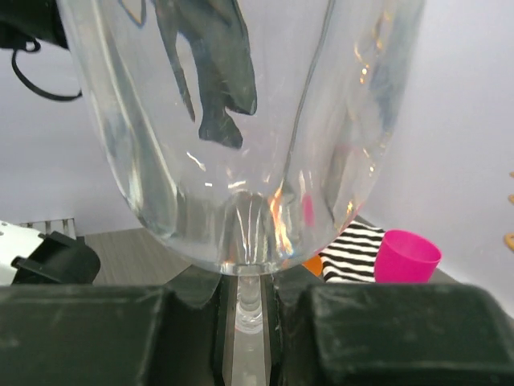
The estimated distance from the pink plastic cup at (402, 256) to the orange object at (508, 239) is 14.6 inches.
